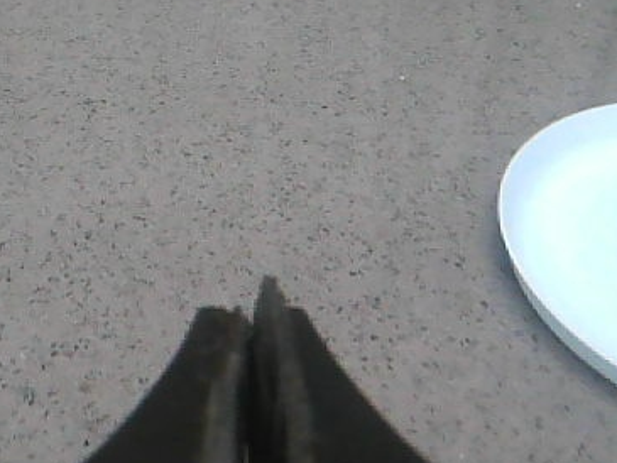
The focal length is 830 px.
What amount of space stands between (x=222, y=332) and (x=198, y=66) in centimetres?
36.2

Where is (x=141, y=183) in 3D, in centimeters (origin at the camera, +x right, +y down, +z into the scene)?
(-7.8, -2.2, 38.2)

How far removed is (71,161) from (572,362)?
238mm

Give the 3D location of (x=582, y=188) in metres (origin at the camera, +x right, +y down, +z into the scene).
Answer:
(0.123, -0.020, 0.385)

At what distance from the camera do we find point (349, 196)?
380 mm

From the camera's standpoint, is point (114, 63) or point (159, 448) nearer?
point (159, 448)

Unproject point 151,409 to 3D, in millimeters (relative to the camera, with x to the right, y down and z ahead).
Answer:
(-17, 19, 89)

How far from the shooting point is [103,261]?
1.138 feet

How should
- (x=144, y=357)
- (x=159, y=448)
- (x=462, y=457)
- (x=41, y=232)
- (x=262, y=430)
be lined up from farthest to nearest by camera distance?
1. (x=41, y=232)
2. (x=144, y=357)
3. (x=462, y=457)
4. (x=262, y=430)
5. (x=159, y=448)

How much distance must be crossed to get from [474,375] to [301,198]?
0.372 feet

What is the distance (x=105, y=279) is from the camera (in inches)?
13.35

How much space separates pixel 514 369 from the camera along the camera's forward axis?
316 millimetres

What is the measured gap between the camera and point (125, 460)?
0.256 feet

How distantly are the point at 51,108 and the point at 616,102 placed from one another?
0.293 meters

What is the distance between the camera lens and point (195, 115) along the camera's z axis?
16.56 inches

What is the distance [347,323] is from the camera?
0.328m

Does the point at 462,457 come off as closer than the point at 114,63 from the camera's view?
Yes

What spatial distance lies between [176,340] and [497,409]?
0.120 m

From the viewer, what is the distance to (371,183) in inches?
15.24

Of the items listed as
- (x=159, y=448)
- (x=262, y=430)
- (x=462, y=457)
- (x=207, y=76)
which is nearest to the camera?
(x=159, y=448)

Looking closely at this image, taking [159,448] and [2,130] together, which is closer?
[159,448]

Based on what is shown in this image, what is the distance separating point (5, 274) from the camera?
0.339 meters

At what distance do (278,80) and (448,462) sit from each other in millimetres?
233
